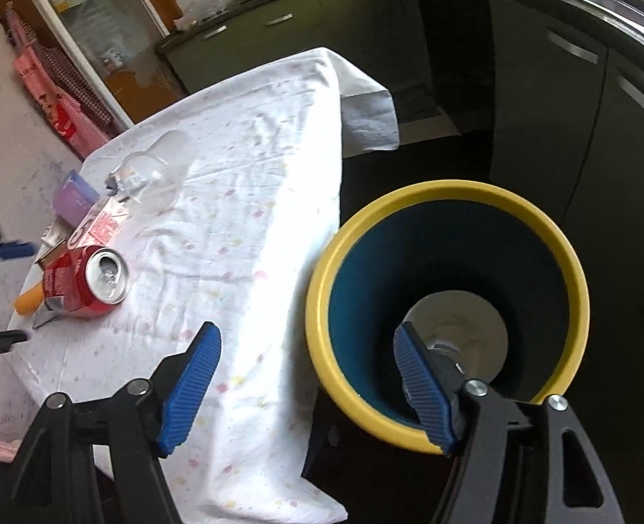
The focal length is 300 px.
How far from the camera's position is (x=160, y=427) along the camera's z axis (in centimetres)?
6.3

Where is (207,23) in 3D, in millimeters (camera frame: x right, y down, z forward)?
(-568, -1211, 1109)

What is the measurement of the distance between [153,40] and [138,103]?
0.515 metres

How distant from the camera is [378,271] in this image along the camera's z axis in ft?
1.025

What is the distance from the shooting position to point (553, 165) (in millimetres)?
510

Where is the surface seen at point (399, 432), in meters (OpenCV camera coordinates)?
(0.051, 0.111, 0.170)

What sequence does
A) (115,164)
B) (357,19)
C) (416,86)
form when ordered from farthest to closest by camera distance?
(416,86), (357,19), (115,164)

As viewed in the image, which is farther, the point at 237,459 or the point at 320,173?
the point at 320,173

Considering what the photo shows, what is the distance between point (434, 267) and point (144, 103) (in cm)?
142.9

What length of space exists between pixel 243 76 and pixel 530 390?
1.805ft

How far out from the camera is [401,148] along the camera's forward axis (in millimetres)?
1242

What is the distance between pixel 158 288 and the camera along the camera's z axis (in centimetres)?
24.6

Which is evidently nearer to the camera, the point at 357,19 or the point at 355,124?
the point at 355,124

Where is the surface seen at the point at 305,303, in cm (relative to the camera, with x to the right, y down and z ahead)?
(-1.4, 3.5, 25.5)

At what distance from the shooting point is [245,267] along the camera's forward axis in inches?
8.93

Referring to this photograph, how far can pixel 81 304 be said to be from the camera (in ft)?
0.713

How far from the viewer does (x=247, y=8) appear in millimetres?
1073

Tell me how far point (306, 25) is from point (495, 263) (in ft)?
4.894

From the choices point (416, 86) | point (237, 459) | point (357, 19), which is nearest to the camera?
point (237, 459)

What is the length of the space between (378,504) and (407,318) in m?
0.625

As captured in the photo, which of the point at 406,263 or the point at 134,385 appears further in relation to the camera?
the point at 406,263

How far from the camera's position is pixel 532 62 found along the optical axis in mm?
423
